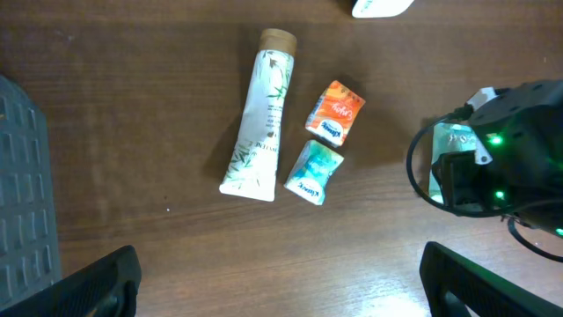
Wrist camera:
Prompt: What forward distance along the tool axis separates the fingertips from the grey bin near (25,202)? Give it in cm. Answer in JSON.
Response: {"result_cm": 14.9}

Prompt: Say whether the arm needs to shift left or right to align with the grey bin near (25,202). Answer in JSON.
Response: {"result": "left"}

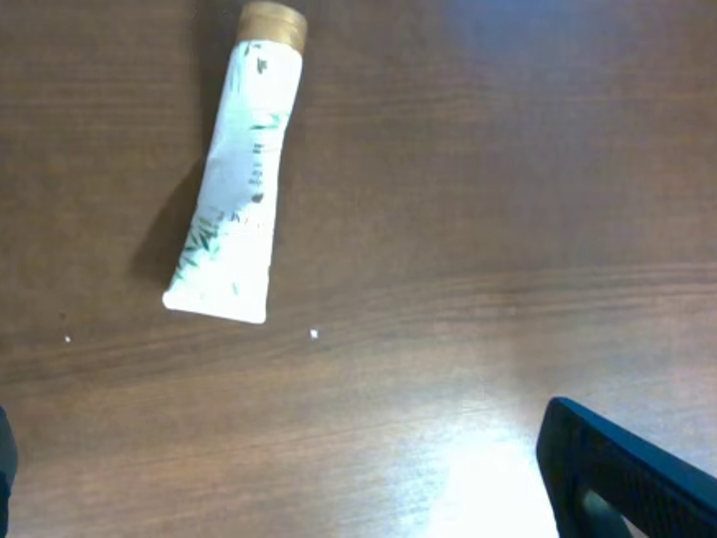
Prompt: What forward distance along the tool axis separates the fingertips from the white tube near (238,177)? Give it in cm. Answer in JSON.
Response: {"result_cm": 26.5}

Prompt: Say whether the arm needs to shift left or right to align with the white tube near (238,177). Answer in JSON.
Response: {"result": "left"}

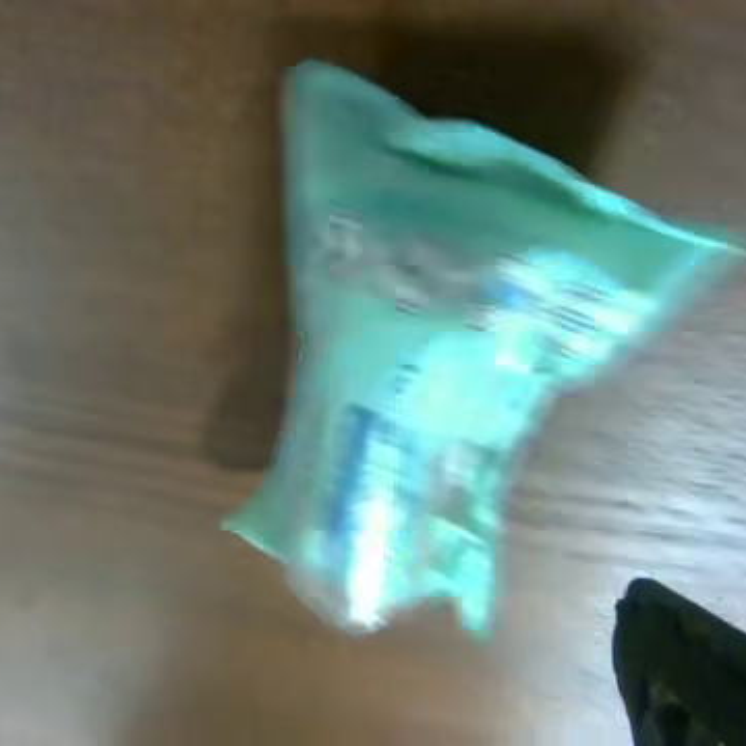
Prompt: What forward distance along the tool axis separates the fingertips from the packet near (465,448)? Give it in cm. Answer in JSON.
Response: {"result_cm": 4.0}

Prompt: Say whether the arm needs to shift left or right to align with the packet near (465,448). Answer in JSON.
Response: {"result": "right"}

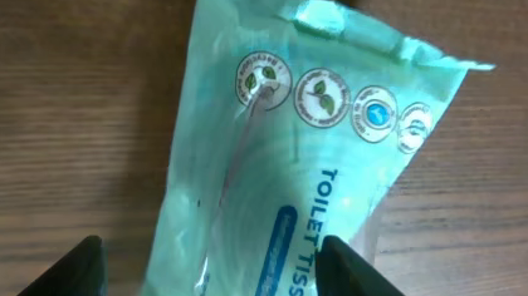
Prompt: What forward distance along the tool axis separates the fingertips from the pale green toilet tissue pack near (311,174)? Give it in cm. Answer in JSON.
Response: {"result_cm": 0.9}

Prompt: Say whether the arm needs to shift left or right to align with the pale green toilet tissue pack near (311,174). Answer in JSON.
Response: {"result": "right"}

